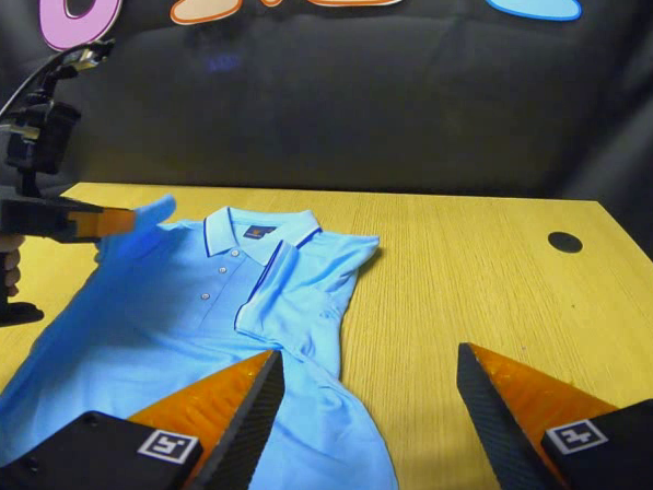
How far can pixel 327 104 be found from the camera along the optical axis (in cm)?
48.4

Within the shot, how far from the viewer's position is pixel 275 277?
38.7cm

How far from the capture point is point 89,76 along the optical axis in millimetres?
451

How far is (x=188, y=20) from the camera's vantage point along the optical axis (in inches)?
15.69

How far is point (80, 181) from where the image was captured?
62.6 cm

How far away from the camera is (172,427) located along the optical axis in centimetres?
8.7

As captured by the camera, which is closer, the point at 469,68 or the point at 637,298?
the point at 637,298

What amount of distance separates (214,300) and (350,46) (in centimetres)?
41.7

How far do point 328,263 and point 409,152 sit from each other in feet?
0.863

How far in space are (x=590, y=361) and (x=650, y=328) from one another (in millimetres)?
112

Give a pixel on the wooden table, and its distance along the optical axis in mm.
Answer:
(500, 283), 368 mm

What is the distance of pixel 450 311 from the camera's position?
1.124ft

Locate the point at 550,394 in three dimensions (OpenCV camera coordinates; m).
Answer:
(0.072, 0.060, 0.090)

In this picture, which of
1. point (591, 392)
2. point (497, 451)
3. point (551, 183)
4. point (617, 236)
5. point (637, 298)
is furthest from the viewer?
point (551, 183)

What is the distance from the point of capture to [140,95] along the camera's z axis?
0.491 m

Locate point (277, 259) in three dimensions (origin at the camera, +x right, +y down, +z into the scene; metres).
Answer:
(-0.057, 0.020, 0.402)

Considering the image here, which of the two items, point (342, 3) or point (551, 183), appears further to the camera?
point (551, 183)

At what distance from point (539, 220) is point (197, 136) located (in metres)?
0.581

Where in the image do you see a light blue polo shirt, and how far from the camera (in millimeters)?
(183, 316), 347 millimeters
